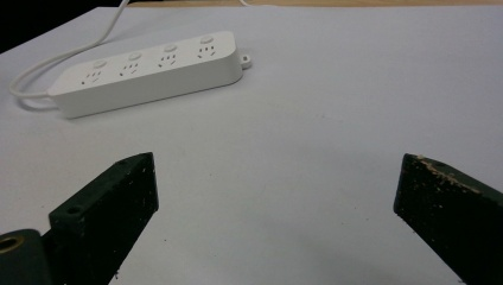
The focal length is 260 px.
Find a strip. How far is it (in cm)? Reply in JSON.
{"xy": [147, 71], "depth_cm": 25.8}
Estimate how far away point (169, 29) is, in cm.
42.0
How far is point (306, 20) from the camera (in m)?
0.35
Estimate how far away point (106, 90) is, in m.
0.26
